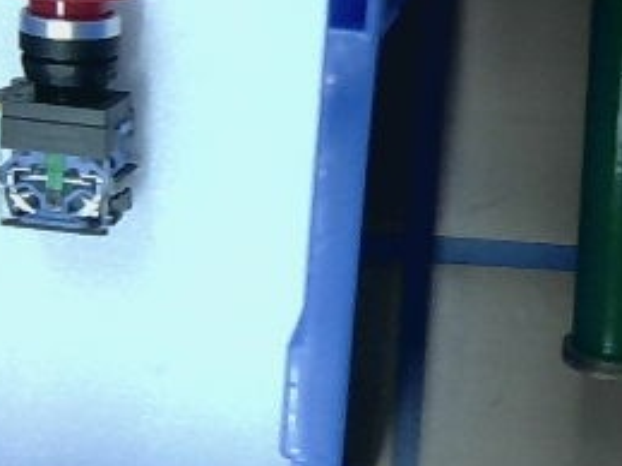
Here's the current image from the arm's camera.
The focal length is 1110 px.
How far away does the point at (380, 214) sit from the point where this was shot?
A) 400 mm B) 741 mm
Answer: A) 400 mm
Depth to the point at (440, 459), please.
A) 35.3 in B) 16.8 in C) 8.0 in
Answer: B) 16.8 in
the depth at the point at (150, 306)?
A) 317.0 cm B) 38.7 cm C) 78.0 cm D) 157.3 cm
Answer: B) 38.7 cm
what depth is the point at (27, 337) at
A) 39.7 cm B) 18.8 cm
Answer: A) 39.7 cm
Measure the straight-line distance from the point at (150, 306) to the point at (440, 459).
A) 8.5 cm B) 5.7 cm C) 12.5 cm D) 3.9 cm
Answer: C) 12.5 cm
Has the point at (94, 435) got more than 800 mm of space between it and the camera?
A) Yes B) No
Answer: B) No
